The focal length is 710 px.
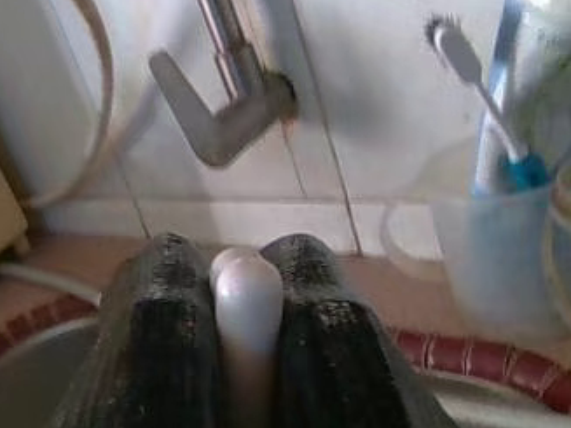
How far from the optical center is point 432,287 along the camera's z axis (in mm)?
402

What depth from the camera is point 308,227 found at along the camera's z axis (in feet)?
1.538

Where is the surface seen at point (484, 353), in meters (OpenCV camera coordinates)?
(0.092, 0.066, 0.344)

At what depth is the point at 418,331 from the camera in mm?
373

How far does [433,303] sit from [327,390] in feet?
1.098

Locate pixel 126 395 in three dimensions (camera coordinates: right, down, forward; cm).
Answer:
(-1.4, 1.6, 6.0)

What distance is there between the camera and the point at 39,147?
57.9cm

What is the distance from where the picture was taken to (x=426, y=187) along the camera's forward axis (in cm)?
34.0

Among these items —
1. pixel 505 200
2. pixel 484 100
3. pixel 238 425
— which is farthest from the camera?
pixel 505 200

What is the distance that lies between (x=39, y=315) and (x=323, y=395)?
0.488m

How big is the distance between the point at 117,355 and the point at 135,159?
0.474 metres

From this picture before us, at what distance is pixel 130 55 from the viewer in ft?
1.540

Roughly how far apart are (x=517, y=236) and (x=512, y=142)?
0.159 ft

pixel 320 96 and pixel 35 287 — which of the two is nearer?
pixel 320 96

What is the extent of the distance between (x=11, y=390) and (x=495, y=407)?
0.343m

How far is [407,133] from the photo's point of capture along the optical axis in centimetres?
39.5

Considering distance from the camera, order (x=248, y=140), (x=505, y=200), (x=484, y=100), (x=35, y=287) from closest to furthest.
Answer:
1. (x=484, y=100)
2. (x=505, y=200)
3. (x=248, y=140)
4. (x=35, y=287)

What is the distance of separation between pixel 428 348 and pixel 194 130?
163 mm

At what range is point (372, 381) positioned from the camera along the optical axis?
0.065 meters

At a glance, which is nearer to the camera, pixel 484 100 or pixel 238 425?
pixel 238 425

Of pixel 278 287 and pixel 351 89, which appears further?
pixel 351 89

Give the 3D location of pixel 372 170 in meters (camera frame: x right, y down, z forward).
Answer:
(0.050, -0.025, 0.420)

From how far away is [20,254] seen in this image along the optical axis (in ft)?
1.968
